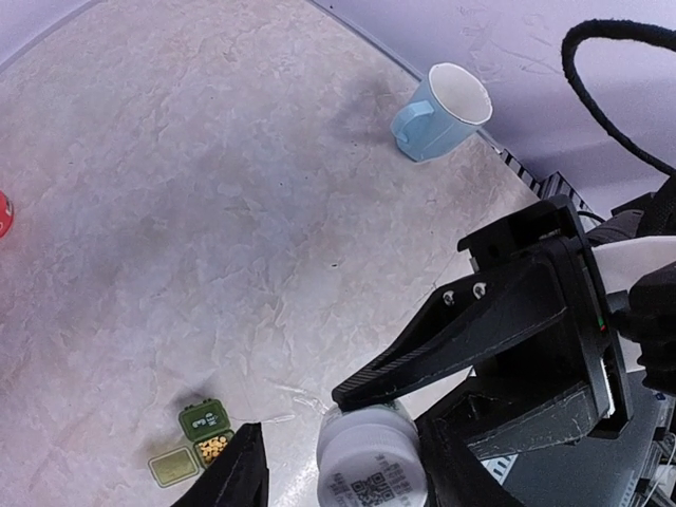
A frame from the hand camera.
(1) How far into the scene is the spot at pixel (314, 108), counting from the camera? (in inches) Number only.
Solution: 16.9
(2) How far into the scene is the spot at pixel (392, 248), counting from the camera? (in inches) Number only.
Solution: 16.1
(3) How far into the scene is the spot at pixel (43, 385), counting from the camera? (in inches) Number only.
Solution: 10.2
